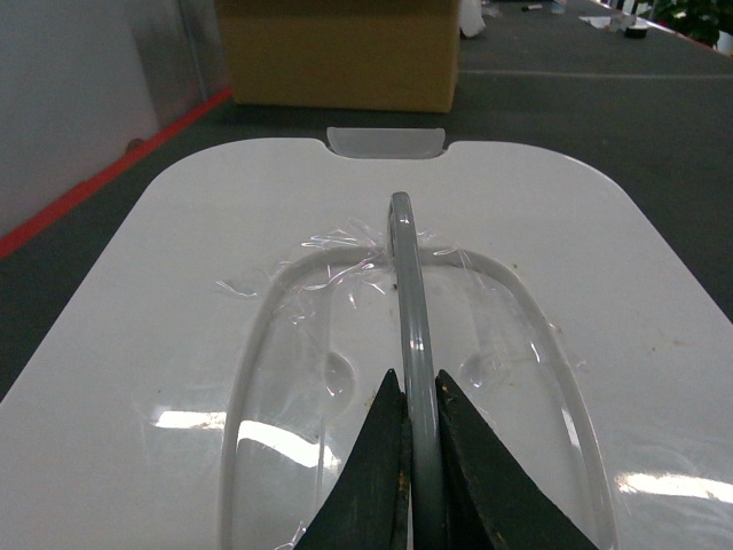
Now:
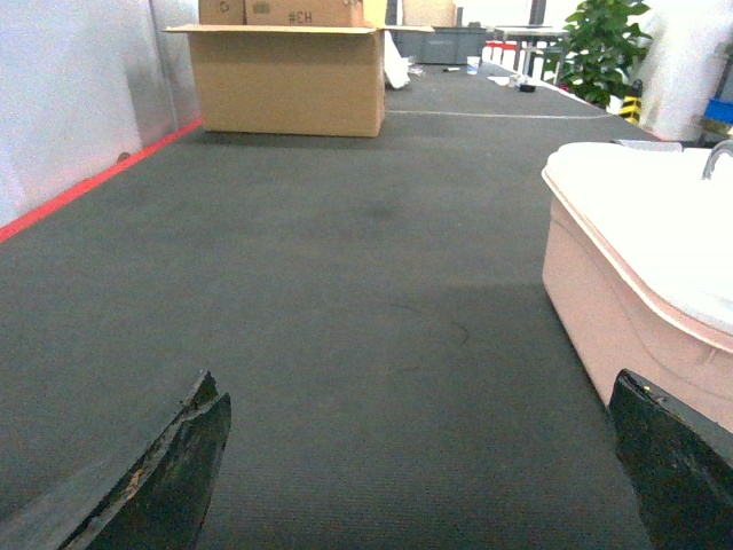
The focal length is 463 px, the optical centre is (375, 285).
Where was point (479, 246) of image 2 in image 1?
hidden
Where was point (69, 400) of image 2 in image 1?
out of view
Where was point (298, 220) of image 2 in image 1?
hidden
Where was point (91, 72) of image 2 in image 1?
[84, 38]
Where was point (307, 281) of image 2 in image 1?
hidden
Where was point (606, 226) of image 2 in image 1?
out of view
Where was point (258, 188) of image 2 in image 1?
hidden
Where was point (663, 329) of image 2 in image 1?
out of view
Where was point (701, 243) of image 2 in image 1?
out of view
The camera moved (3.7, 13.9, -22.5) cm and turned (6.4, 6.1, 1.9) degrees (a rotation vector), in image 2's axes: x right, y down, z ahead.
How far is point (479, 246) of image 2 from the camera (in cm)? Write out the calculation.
Same point in image 1: hidden, so can't triangulate
Depth: about 65.5 cm
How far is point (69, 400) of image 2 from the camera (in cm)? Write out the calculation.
Same point in image 1: out of view, so can't triangulate
Depth: about 39.3 cm
